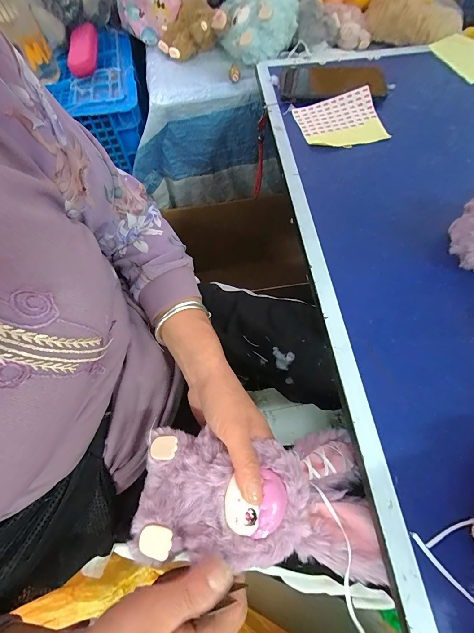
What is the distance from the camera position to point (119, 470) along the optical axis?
0.312 m

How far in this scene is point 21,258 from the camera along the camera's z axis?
7.12 inches

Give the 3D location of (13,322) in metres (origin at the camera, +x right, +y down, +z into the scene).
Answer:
(-0.142, 0.004, 0.179)

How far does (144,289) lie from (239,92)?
1.430 ft

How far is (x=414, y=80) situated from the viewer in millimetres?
470

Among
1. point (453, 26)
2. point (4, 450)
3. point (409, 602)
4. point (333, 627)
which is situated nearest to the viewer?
point (4, 450)

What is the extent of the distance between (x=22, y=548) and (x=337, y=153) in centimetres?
58.3

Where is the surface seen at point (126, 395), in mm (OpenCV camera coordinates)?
(-120, 87, 308)

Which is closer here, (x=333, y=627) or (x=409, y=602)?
(x=409, y=602)

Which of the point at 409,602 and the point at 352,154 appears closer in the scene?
the point at 409,602

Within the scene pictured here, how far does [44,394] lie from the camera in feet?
0.656

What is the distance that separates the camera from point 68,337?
20.6cm

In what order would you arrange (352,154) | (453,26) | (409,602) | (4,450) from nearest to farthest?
1. (4,450)
2. (409,602)
3. (352,154)
4. (453,26)

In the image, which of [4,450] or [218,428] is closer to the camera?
[4,450]

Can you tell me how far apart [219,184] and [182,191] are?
8.9 cm

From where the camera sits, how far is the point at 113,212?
292 mm

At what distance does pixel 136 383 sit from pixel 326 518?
23.1cm

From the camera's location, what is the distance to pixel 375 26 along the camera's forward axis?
1.719ft

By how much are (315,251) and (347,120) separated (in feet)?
0.829

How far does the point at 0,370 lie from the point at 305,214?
0.336 m

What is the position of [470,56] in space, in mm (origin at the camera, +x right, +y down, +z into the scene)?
(418, -464, 504)

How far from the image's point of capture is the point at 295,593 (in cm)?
65.1

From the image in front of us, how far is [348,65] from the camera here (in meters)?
0.509
